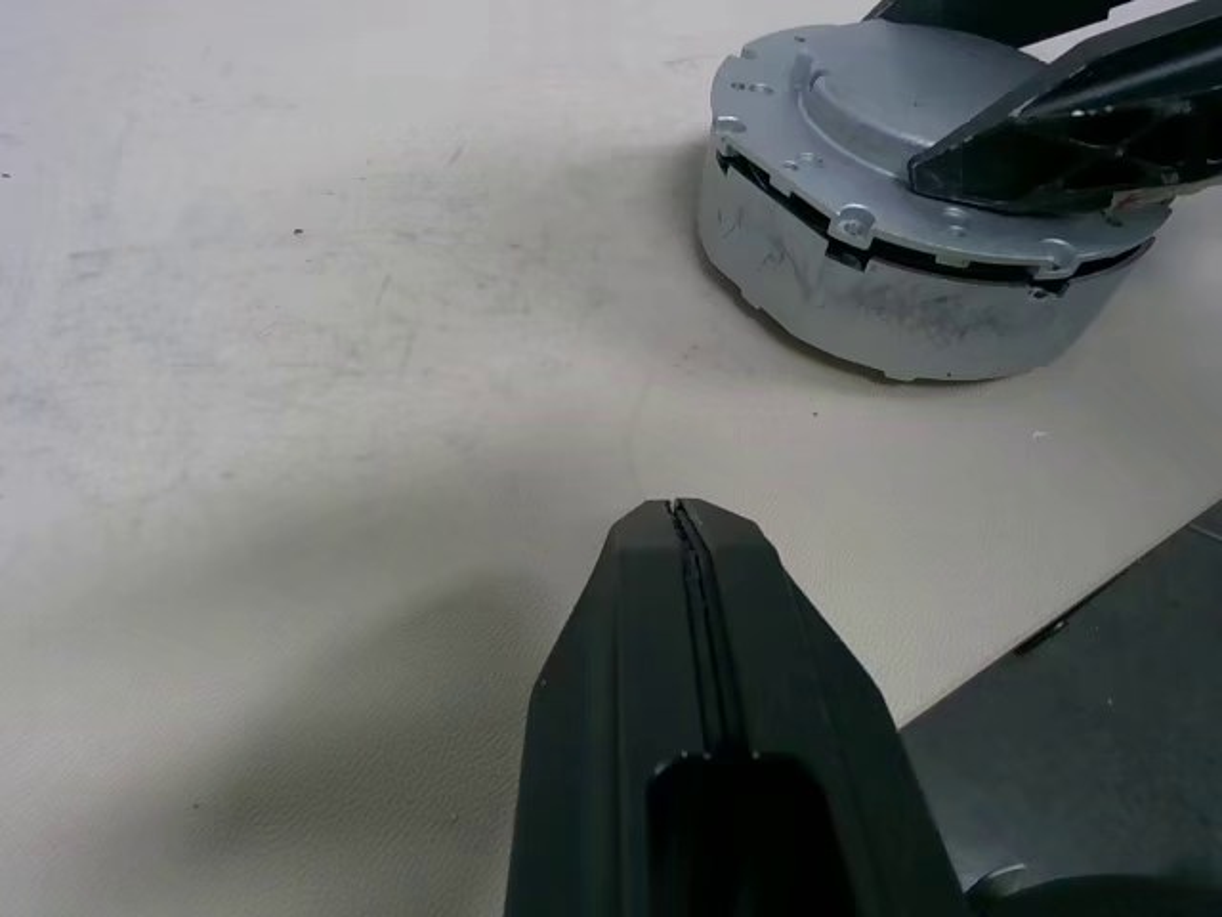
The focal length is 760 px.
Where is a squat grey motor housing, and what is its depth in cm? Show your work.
Position in the image: (898, 308)
Edges: (701, 191), (1201, 191)
Apparent span = 1201 - 701 = 500 px
True span ~ 8.8 cm
Depth = focal length * true span / apparent span = 760 * 8.8 / 500 = 13.4 cm
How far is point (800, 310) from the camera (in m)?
0.153
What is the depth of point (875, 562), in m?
0.132
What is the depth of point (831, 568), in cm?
13.0
